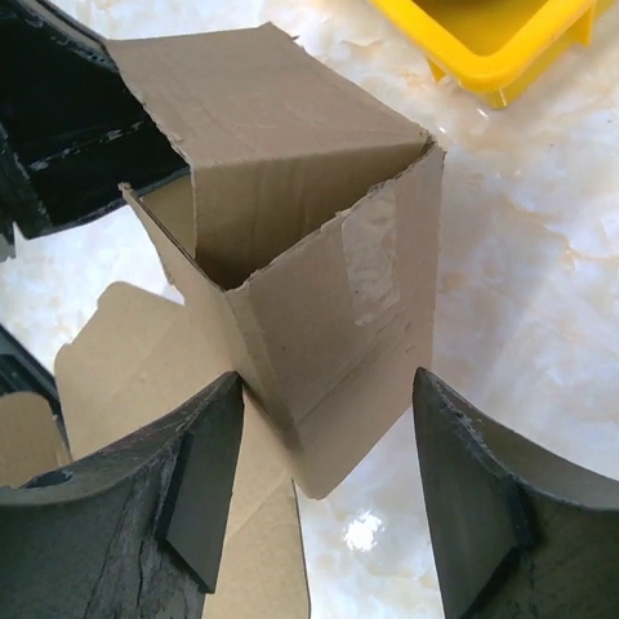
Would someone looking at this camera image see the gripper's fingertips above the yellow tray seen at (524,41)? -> no
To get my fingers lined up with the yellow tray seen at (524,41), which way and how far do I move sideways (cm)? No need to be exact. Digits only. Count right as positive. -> 8
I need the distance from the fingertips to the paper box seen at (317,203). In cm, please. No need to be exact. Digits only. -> 6
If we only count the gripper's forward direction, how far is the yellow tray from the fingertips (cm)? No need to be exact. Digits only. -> 14
